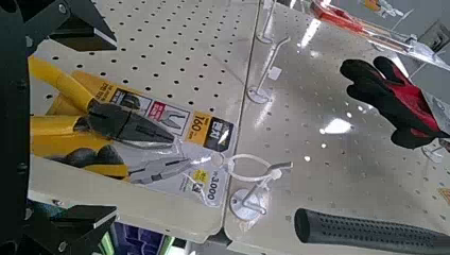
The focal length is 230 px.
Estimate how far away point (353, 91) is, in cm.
28.8
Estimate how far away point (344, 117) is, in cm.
37.9
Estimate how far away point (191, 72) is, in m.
0.337
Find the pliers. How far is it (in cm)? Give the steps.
Position in the image: (155, 170)
Endpoints: (130, 177), (190, 161)
Apparent size = √((190 - 130)² + (177 - 161)²) = 62 px
Real size ≈ 4.2 cm
Distance = focal length × real size / apparent size = 230 × 4.2 / 62 = 15.6 cm
